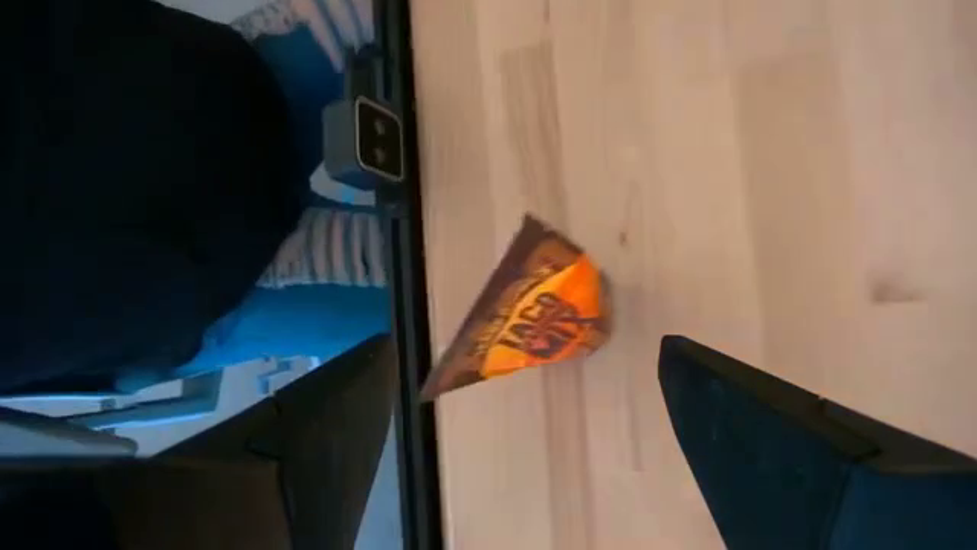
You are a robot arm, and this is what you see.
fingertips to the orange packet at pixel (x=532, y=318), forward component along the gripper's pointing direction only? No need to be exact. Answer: 10 cm
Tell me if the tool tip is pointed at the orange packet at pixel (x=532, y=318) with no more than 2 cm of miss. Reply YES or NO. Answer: NO
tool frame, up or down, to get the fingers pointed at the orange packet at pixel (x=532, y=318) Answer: down
